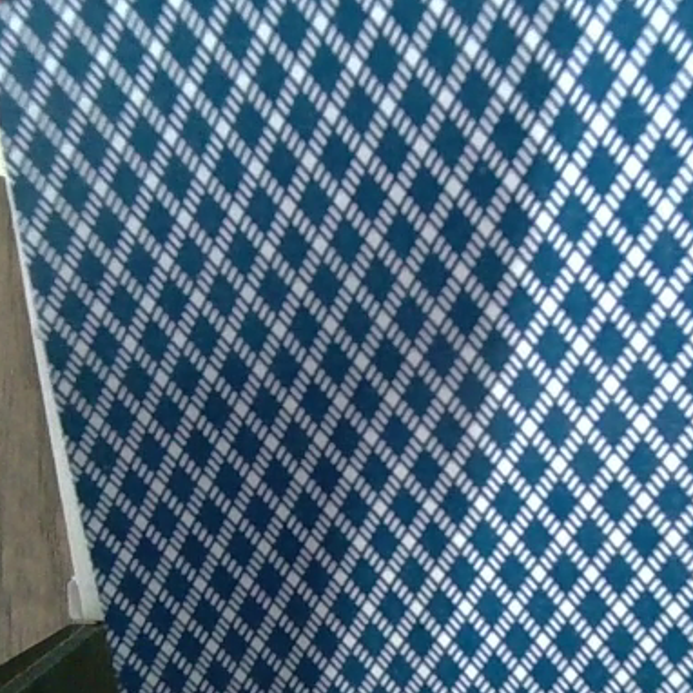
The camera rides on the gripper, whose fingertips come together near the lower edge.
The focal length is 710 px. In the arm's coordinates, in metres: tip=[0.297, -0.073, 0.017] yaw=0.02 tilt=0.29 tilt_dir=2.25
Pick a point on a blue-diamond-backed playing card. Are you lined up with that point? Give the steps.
Blue-diamond-backed playing card: at (429, 267)
Spot straight below the gripper: (427, 664)
Error right in the picture ≈ 0.007 m
Error up in the picture ≈ 0.053 m
Picture right, in the arm's axes = (cos(yaw), sin(yaw)) = (cos(0.02), sin(0.02)) = (1.000, 0.020)
Picture up, in the arm's axes = (-sin(yaw), cos(yaw)) = (-0.020, 1.000)
Move = error right · picture right + error up · picture up = 0.007 · (1.000, 0.020) + 0.053 · (-0.020, 1.000) = (0.006, 0.053) m
Goal = tip + move = (0.297, -0.073) + (0.006, 0.053) = (0.303, -0.020) m
Distance to move = √(0.006² + 0.053²) = 0.053 m
Lined up (within 0.02 m)? 0.053 ≥ 0.02, so no
